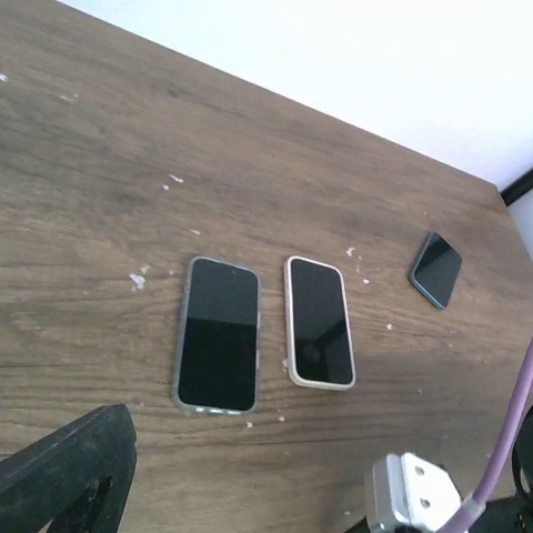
The left/right gap between the gripper fingers and the phone seen at (x=215, y=372) measures 103 millimetres left.
In the gripper's forward direction, the gap from the tips to the white case seen at (x=295, y=376) measures 268 millimetres.
The lateral move that lines the hand up with the white case seen at (x=295, y=376) is 37 millimetres left.
The phone seen at (x=215, y=372) sits 379 millimetres from the camera.
